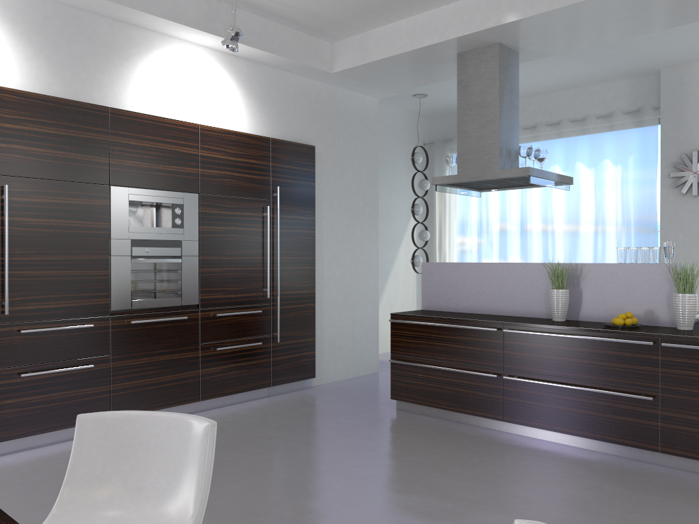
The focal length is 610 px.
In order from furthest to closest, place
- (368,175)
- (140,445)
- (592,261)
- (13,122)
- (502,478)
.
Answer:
(592,261) → (368,175) → (13,122) → (502,478) → (140,445)

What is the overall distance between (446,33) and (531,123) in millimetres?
3402

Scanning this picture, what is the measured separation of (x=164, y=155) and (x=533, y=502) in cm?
373

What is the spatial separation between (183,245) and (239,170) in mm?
898

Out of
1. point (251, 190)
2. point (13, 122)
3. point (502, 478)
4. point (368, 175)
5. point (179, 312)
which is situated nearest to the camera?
point (502, 478)

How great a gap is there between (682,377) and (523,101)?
5.32 metres

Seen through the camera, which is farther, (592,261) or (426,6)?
(592,261)

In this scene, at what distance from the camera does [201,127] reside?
523 centimetres

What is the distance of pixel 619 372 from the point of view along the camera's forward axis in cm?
404

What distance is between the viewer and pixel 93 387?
179 inches

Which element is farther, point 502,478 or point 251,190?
point 251,190

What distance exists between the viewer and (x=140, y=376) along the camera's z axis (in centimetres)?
482

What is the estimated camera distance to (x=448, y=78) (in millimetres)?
6279

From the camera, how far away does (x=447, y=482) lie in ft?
11.9

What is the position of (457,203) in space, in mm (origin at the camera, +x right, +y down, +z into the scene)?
(1568, -851, 8830)

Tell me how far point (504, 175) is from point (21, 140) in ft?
12.2

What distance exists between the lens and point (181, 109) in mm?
5162

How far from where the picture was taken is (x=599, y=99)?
7541 mm

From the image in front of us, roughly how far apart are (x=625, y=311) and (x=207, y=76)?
13.0 feet

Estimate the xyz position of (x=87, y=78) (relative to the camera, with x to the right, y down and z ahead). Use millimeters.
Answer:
(-1977, -1386, 4560)

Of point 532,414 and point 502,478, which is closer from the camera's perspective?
point 502,478

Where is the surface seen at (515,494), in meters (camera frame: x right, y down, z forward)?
(0.94, 1.32, 3.43)

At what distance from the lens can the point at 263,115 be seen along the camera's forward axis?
5814 millimetres
